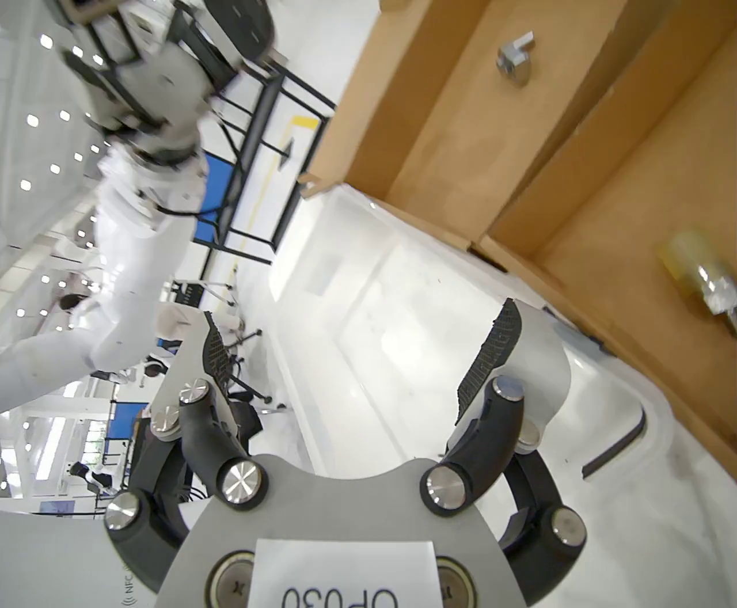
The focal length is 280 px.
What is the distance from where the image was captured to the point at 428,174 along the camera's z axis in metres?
0.318

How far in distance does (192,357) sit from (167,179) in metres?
0.265

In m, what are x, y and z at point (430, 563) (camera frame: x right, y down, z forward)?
(0.015, 0.045, 0.046)

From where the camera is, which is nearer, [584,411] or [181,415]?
[181,415]

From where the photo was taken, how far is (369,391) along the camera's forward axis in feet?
1.098

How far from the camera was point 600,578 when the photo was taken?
14.2 centimetres

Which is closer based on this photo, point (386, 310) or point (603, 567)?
point (603, 567)

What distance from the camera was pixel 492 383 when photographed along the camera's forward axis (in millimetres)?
76

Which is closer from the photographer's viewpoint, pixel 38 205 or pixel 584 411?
pixel 584 411

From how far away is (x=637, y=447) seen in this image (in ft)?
0.473

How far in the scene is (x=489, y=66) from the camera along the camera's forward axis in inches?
10.79

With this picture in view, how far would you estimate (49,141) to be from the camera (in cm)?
399.6

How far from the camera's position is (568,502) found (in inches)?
6.51

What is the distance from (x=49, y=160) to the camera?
412.5 cm

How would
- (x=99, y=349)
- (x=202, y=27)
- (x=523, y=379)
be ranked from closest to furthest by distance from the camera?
(x=523, y=379) < (x=202, y=27) < (x=99, y=349)

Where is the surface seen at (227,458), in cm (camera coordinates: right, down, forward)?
(-2.7, 3.7, 6.6)

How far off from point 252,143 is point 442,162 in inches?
44.65

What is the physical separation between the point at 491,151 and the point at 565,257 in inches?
5.17

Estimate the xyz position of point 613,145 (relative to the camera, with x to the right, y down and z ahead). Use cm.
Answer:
(18.1, -10.4, 16.5)

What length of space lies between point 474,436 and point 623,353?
0.107 m

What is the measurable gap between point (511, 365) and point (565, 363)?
1.7 cm

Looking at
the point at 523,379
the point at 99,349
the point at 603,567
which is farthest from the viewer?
the point at 99,349

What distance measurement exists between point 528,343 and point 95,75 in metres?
0.299
